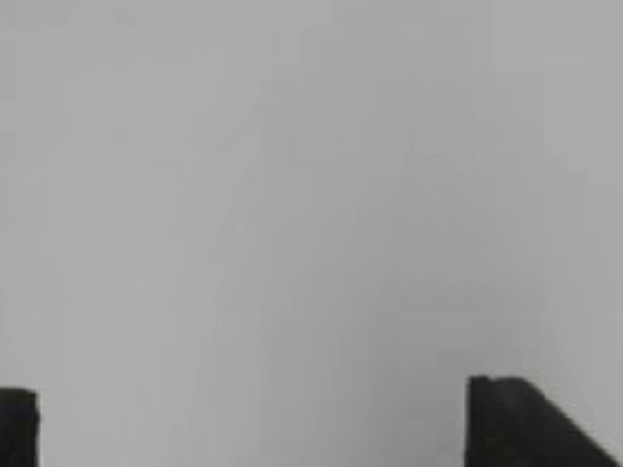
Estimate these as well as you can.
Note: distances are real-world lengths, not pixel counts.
point-to-point distance pixel (418,374)–pixel (568,112) ... 0.137 m.
point-to-point distance pixel (416,439)–pixel (490,342) ... 0.048 m.
point-to-point distance pixel (231,434)–pixel (74,445) ... 0.057 m.
measured depth of pixel (231,434) ... 0.398 m.
pixel (568,112) behind pixel (74,445) (depth) ... 0.076 m.
estimated depth of pixel (416,439) ... 0.400 m.
